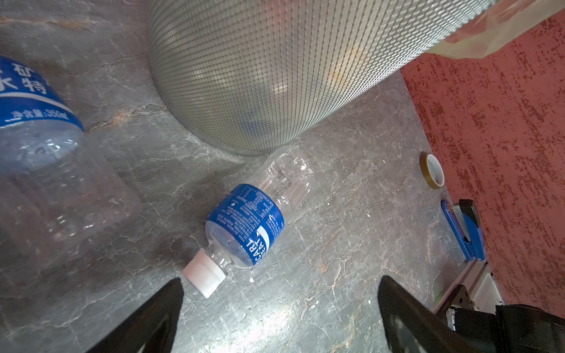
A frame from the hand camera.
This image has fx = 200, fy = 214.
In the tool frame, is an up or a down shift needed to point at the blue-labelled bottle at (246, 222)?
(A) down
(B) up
A
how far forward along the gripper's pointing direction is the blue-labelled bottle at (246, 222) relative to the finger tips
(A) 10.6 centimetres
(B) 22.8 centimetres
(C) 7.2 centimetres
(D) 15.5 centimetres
C
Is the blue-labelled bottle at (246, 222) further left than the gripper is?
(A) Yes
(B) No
A
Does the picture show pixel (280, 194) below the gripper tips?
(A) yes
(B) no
B
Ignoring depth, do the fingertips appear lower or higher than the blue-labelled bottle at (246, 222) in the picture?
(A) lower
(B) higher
A
